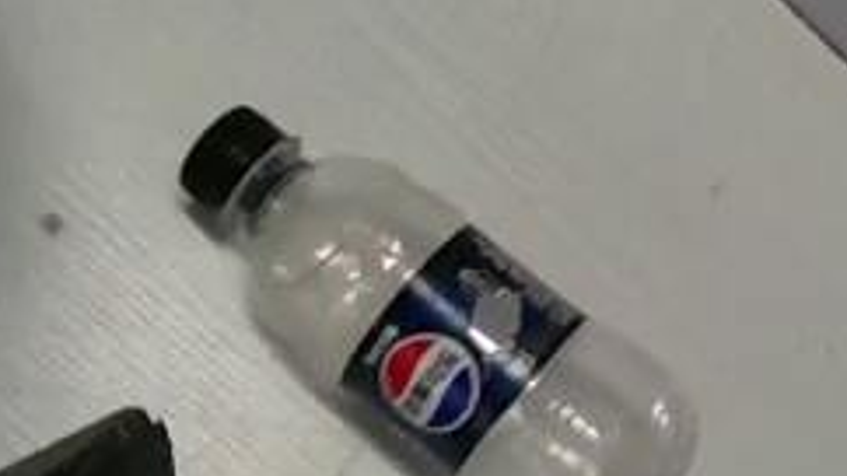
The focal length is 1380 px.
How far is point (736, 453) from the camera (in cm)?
42.3
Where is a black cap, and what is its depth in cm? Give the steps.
Position in the image: (239, 138)
Edges: (189, 195), (265, 119)
Span in pixels = √((265 - 189)² + (195 - 119)²) = 107 px
True span ≈ 2.9 cm
Depth = focal length · true span / span in pixels = 1380 · 2.9 / 107 = 37.4 cm
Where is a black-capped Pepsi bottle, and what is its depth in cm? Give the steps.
Position in the image: (544, 425)
Edges: (349, 404), (502, 251)
Span in pixels = √((502 - 349)² + (404 - 251)²) = 216 px
True span ≈ 5.7 cm
Depth = focal length · true span / span in pixels = 1380 · 5.7 / 216 = 36.4 cm
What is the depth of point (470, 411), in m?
0.350
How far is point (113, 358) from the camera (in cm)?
37.3
